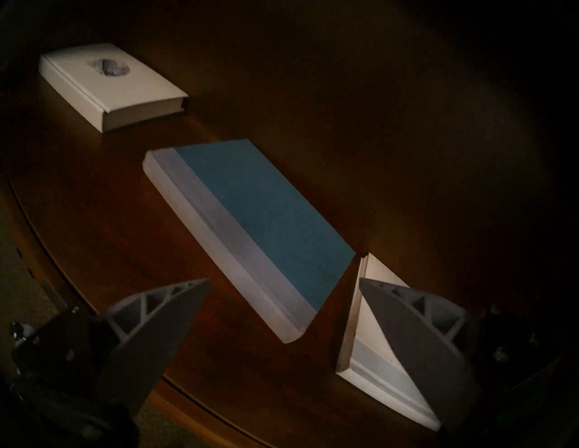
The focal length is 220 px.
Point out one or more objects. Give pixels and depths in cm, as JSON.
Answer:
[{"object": "banded book", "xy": [369, 353], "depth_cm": 22.2}]

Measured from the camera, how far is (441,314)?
0.069 metres

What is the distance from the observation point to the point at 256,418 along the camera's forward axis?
15.1 centimetres

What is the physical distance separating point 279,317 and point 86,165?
25.5 centimetres

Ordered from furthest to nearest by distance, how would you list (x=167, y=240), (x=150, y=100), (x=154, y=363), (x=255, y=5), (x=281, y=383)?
1. (x=150, y=100)
2. (x=255, y=5)
3. (x=167, y=240)
4. (x=281, y=383)
5. (x=154, y=363)

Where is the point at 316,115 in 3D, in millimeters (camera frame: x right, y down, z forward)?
(41, -143, 285)

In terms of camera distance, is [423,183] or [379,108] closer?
[379,108]

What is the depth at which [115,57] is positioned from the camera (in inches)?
11.76

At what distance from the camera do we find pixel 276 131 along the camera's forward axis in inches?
12.52

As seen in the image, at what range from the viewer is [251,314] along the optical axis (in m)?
0.206

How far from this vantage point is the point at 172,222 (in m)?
0.222

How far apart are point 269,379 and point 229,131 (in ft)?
1.117

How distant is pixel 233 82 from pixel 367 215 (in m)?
0.282

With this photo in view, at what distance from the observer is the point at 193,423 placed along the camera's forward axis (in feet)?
0.441

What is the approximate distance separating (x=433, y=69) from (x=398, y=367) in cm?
34.1

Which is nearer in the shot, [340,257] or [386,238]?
[340,257]

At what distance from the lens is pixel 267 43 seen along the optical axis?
0.260 metres

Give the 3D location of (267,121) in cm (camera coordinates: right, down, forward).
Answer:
(-2.7, -14.9, 31.6)
